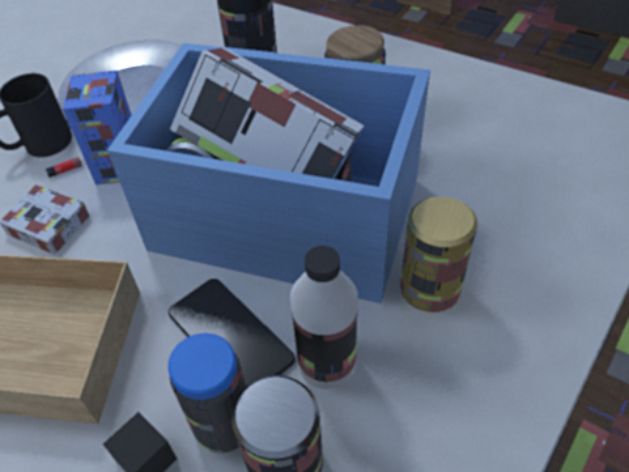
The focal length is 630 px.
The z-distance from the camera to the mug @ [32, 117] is 0.851 metres.
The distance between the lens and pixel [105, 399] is 0.645 metres.
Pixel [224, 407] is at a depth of 0.536 metres.
